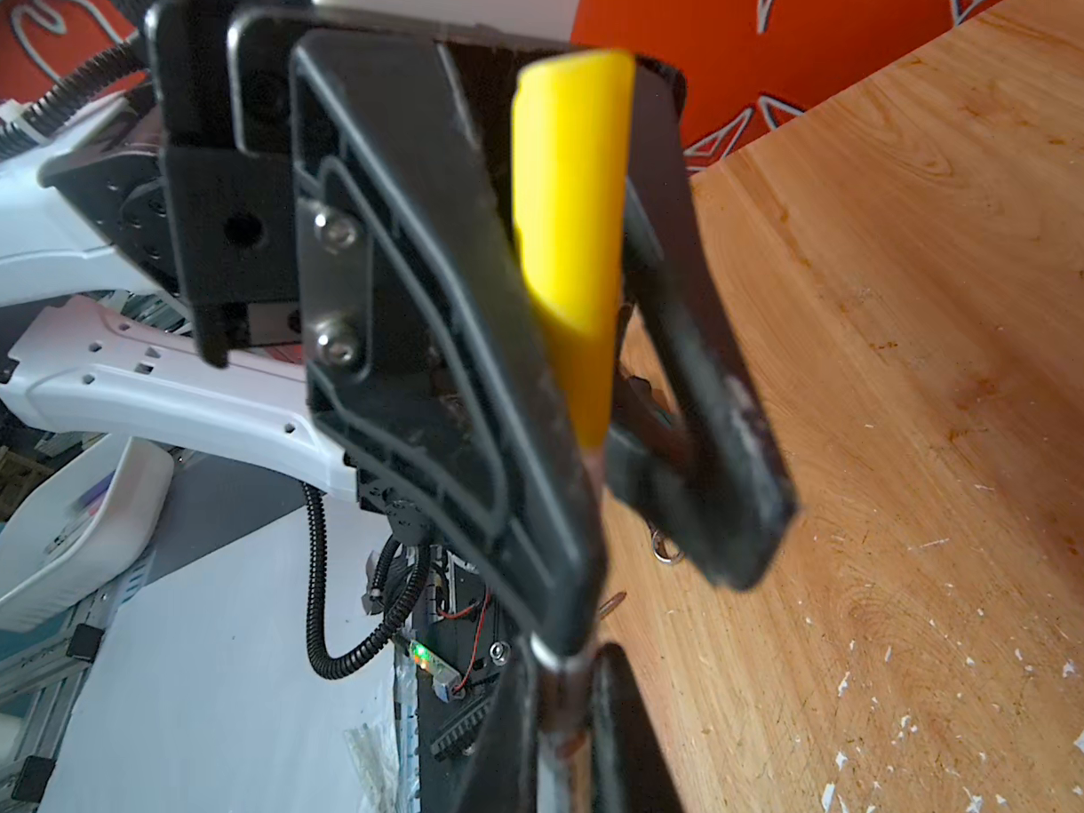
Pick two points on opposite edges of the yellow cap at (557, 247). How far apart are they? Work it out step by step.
True span ≈ 1.4 cm
Endpoints: (517, 245), (621, 251)
Span in the image = √((621 - 517)² + (251 - 245)²) = 104 px
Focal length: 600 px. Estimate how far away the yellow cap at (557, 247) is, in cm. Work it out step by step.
Depth = focal length × true span / span in the image = 600 × 1.4 / 104 = 8.1 cm
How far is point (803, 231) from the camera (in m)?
0.499
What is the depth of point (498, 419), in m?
0.074
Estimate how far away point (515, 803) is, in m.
0.064
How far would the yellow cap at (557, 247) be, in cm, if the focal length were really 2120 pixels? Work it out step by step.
Depth = focal length × true span / span in the image = 2120 × 1.4 / 104 = 28.5 cm
